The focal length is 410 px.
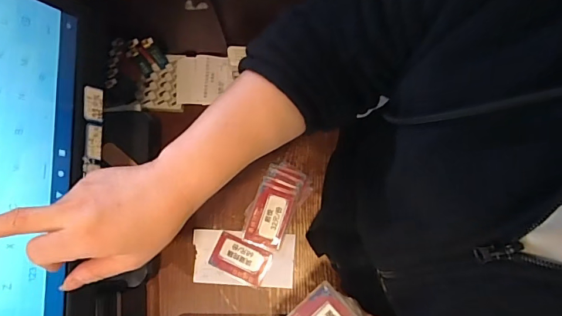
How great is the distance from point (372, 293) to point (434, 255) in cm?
19.7

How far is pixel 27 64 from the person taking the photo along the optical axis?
39.2 centimetres

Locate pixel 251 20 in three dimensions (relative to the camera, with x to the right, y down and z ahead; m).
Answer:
(-0.050, -0.232, 0.697)

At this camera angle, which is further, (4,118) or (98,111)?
(98,111)

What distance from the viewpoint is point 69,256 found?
0.30 meters

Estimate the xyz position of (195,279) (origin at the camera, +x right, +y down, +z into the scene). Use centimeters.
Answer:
(-12.9, 18.3, 62.2)

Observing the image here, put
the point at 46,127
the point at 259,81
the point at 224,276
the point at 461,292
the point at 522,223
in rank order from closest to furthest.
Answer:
the point at 522,223 < the point at 461,292 < the point at 259,81 < the point at 46,127 < the point at 224,276

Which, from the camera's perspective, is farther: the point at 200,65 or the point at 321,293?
the point at 200,65

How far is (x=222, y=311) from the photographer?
2.026ft

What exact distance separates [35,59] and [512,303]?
0.44 metres

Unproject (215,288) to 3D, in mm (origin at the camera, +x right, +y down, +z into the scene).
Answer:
(-100, 196, 623)

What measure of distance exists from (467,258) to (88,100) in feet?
1.28

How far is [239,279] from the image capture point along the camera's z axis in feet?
2.05

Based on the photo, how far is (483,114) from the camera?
219mm

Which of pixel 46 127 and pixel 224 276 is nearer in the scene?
pixel 46 127

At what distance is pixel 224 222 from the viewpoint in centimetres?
64.0

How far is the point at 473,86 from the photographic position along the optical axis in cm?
22.8

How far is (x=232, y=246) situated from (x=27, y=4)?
0.41 metres

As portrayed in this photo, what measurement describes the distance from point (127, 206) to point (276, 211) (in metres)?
0.34

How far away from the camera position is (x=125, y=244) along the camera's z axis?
31.5cm

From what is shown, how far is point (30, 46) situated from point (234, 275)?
404 millimetres

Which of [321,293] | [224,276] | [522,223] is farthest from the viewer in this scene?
[224,276]

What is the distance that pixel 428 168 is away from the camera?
27.0 cm
